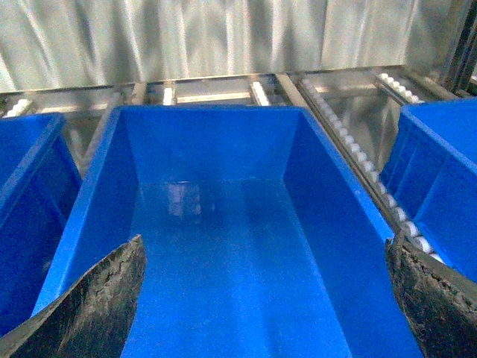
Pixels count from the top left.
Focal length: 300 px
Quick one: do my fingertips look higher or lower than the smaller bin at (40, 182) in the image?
lower
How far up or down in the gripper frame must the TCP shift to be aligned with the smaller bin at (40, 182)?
129mm down
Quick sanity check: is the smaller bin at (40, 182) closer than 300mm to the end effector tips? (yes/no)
no
